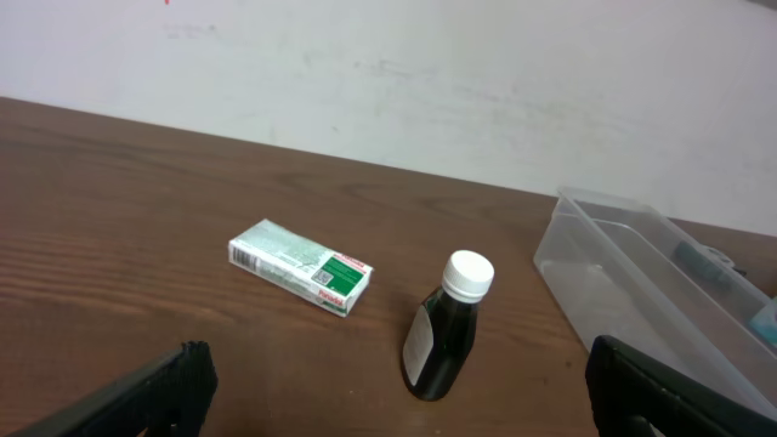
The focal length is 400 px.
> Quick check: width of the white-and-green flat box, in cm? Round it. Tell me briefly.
I'd put it at 5 cm.
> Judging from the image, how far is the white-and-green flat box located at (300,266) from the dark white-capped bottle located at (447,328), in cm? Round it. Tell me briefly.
The distance is about 14 cm.
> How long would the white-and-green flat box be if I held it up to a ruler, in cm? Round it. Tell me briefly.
Probably 12 cm.
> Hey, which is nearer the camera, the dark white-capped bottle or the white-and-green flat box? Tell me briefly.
the dark white-capped bottle
